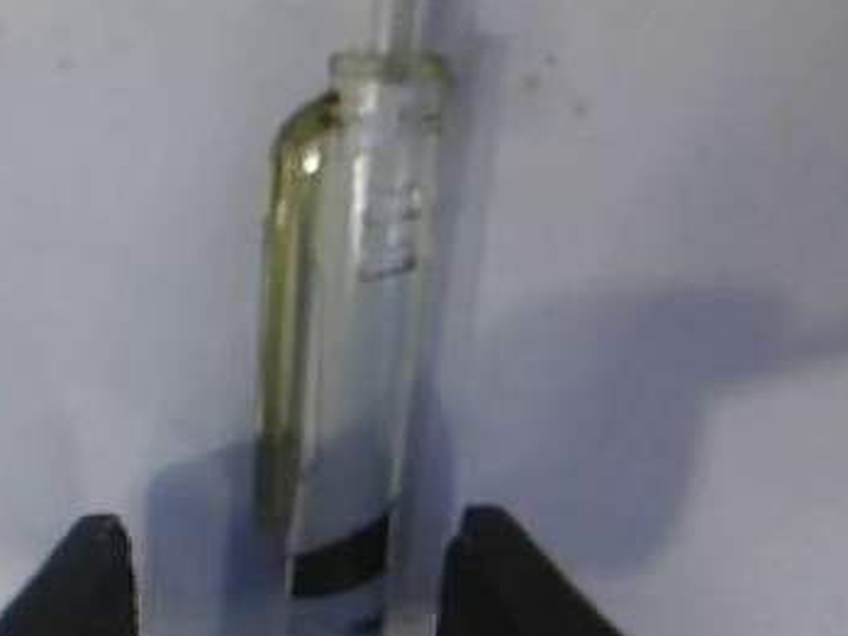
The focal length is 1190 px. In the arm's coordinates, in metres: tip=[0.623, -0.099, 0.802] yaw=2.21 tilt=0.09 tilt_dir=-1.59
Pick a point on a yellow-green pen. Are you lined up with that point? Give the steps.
Yellow-green pen: pixel (347, 488)
Where the gripper would land: (277, 545)
Offset right in the picture ≈ 0.007 m
Offset up in the picture ≈ 0.010 m
Picture right, in the arm's axes = (cos(yaw), sin(yaw)) = (cos(2.21), sin(2.21)) = (-0.597, 0.803)
Picture up, in the arm's axes = (-sin(yaw), cos(yaw)) = (-0.803, -0.597)
Move = offset right × picture right + offset up × picture up = 0.007 × (-0.597, 0.803) + 0.010 × (-0.803, -0.597) = (-0.012, 0.000) m
Target = tip + move = (0.623, -0.099) + (-0.012, 0.000) = (0.611, -0.099) m
Distance to move = √((-0.012)² + 0.000²) = 0.012 m
Lined up (within 0.02 m)? 0.012 < 0.02, so yes
